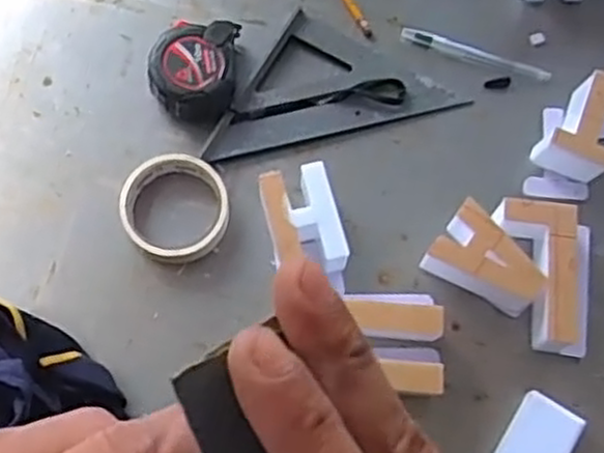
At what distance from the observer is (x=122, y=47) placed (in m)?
0.720

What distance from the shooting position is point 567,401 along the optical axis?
62.9cm

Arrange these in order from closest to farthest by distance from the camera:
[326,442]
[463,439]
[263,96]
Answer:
[326,442] → [463,439] → [263,96]

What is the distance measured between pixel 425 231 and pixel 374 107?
0.406 ft

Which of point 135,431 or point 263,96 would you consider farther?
point 263,96

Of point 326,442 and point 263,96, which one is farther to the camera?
point 263,96

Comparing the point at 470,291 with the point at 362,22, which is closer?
the point at 470,291

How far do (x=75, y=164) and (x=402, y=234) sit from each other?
0.971ft

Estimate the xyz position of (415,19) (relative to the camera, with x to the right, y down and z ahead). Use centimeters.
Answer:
(10.8, -19.8, 74.3)

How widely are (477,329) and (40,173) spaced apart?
0.398 metres

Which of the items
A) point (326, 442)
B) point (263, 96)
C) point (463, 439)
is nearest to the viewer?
point (326, 442)

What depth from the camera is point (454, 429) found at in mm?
627

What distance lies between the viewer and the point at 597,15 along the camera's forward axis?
766mm

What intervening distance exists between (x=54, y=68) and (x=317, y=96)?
251 millimetres

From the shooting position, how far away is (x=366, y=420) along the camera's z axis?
0.587 feet

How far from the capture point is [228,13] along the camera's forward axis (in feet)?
2.409

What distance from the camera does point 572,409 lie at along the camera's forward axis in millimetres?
618

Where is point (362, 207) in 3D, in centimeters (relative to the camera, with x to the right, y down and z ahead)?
(5.2, -1.7, 68.4)

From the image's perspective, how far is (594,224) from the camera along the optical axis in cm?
68.6

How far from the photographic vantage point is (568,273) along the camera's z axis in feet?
2.063

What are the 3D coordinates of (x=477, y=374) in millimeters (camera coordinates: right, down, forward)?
(138, 117, 642)

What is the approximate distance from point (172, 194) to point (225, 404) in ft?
1.702

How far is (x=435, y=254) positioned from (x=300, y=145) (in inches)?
6.17
